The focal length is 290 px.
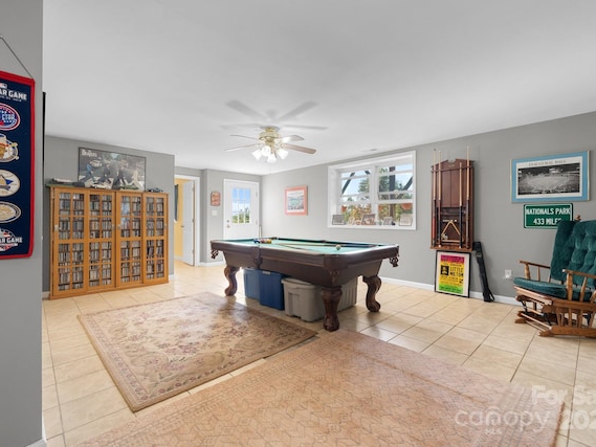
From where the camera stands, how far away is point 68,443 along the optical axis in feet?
5.21

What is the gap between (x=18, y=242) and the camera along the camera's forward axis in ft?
4.64

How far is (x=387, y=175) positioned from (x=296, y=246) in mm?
2762

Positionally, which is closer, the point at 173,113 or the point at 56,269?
the point at 173,113

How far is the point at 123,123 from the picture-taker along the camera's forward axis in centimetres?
394

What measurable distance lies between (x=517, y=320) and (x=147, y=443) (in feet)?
12.4

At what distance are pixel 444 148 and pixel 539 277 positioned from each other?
90.7 inches

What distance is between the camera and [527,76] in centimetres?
260

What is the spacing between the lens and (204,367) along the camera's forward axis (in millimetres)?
2329

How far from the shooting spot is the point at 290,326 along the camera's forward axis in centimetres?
319

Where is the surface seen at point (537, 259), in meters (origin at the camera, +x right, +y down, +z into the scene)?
(3.26, 0.48, 3.81)

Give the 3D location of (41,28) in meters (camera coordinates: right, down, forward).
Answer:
(-1.27, -0.96, 1.45)

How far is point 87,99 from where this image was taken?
3206 mm

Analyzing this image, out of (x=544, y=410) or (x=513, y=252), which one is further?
(x=513, y=252)

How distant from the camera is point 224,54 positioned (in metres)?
2.32

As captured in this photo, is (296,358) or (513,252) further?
(513,252)

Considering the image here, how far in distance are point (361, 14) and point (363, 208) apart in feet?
14.4

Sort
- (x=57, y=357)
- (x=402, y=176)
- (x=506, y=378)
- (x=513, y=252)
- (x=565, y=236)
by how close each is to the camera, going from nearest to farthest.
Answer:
(x=506, y=378)
(x=57, y=357)
(x=565, y=236)
(x=513, y=252)
(x=402, y=176)

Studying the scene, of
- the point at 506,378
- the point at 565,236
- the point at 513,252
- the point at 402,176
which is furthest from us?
the point at 402,176

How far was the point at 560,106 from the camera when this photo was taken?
3.25 meters

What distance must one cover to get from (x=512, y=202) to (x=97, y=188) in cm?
634

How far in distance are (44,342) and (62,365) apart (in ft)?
2.13

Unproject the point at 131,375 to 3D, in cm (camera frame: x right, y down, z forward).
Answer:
(-128, 117, 225)
